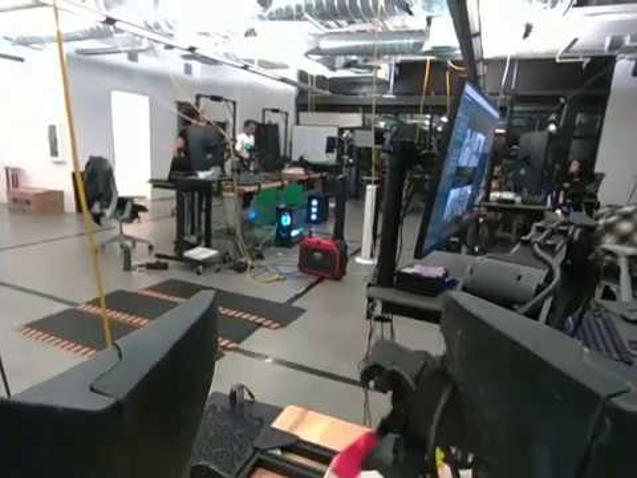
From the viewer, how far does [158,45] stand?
5331mm

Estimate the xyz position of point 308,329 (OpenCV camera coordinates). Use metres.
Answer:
(-0.080, 0.674, 3.184)

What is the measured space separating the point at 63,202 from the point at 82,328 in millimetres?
3752

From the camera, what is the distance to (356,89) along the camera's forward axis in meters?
5.54

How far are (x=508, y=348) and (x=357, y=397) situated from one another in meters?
2.49

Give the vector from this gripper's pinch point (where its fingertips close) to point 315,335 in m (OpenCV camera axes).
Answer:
(-0.033, 0.678, 3.008)

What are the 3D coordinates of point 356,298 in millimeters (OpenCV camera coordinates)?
(333, 535, 3916)

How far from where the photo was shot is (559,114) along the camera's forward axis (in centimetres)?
498.8

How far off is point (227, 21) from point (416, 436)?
514.9 centimetres

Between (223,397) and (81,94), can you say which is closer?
(223,397)

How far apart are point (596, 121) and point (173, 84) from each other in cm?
513.2

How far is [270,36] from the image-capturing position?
203.79 inches

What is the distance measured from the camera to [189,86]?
5638 mm

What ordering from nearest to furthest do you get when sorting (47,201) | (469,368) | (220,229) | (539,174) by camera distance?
(469,368), (539,174), (220,229), (47,201)

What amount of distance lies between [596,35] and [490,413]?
5.57 metres

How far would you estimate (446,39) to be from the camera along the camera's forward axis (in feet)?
15.50

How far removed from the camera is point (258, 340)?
297.9 cm

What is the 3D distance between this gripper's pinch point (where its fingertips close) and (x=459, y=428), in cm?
28.6

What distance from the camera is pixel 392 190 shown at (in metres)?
1.15

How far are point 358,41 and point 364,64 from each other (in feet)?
1.36

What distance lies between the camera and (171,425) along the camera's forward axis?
7.3 centimetres

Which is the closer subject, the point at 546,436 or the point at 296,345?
the point at 546,436

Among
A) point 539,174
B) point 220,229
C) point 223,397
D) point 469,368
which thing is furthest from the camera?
point 220,229

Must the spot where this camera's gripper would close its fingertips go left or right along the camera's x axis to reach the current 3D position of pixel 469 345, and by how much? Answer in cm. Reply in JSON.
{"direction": "right", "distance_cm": 3.0}

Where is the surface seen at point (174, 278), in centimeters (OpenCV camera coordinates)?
(-140.7, 38.2, 409.8)

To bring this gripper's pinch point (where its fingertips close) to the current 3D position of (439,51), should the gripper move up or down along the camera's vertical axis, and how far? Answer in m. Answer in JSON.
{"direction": "up", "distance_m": 2.156}

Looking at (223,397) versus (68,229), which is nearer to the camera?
(223,397)
